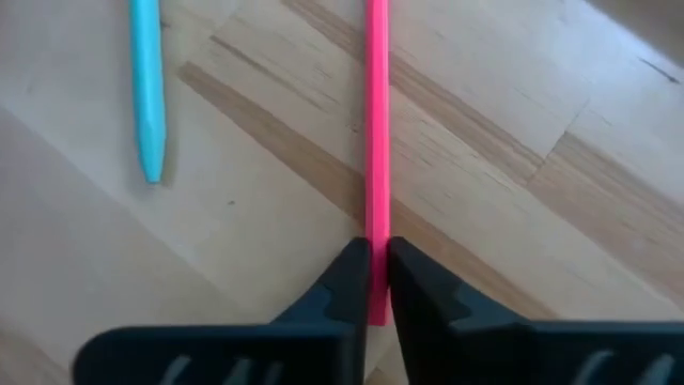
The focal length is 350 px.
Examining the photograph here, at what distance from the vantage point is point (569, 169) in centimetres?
10.7

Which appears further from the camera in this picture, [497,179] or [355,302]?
[497,179]

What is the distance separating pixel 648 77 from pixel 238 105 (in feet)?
0.432

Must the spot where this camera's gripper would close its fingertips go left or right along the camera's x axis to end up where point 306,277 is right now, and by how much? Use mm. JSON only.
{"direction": "left", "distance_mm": 23}

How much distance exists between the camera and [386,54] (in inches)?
4.22

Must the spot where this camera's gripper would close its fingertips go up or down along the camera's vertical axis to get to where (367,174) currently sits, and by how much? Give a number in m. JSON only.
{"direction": "up", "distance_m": 0.024}

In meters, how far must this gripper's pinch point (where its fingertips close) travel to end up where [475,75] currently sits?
0.063

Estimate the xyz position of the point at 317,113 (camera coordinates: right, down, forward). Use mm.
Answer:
(-10, -24, 107)

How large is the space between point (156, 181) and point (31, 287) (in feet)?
0.150

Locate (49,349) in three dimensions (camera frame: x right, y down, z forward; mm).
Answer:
(-84, 44, 96)

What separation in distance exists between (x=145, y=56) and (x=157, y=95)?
0.49 inches

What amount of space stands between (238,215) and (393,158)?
49 mm

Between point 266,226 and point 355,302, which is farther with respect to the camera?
point 266,226

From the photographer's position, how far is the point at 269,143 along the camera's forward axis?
10.5cm

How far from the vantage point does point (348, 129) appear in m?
0.106

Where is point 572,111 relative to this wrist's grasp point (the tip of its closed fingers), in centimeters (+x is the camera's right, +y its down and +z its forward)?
(6.0, -4.4, 0.0)

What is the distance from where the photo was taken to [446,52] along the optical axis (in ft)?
0.362

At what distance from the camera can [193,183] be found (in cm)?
10.3

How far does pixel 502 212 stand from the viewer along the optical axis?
105mm

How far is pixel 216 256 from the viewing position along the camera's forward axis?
3.96 inches

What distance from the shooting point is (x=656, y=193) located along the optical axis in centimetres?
10.7

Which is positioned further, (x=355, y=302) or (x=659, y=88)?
(x=659, y=88)

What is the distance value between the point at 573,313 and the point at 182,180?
4.84 inches

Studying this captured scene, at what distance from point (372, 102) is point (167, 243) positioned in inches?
2.89

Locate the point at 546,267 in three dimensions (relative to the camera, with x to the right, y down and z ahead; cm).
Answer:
(5.9, 2.3, 10.3)
